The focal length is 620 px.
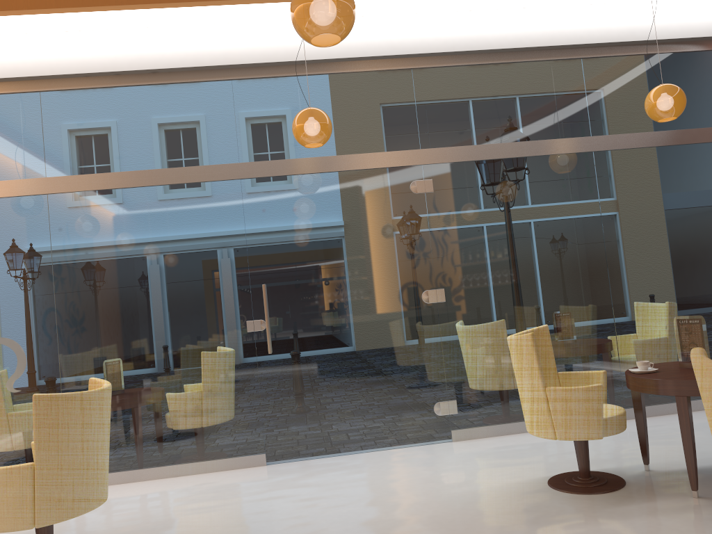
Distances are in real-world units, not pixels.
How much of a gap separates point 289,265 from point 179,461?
6.27ft

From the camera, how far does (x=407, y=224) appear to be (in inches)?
219

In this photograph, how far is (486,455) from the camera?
4.92 m

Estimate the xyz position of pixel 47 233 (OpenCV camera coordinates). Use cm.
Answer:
(-263, -28, 525)

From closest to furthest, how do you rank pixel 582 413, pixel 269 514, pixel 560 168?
pixel 582 413
pixel 269 514
pixel 560 168

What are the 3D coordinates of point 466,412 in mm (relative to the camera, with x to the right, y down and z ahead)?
(989, 1299, 5501)

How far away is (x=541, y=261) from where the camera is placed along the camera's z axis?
5.67m

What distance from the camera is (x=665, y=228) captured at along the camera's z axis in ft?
19.0

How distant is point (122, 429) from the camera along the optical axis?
5.20 metres

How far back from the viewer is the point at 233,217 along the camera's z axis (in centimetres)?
542

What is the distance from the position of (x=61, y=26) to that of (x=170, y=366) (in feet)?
9.90

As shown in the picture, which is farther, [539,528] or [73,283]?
[73,283]

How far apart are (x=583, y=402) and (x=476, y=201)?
7.95 ft

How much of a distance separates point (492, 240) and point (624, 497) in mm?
2567

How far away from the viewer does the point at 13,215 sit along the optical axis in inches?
206

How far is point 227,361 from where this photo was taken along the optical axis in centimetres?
532

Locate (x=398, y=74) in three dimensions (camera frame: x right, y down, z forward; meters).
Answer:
(0.39, -1.77, 5.65)

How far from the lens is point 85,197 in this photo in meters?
5.30

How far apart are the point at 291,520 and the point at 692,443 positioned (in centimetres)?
242

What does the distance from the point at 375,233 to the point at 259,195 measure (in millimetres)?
1091

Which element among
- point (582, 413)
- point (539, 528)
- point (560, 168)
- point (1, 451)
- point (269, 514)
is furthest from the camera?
point (560, 168)

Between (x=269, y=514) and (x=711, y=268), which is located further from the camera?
(x=711, y=268)
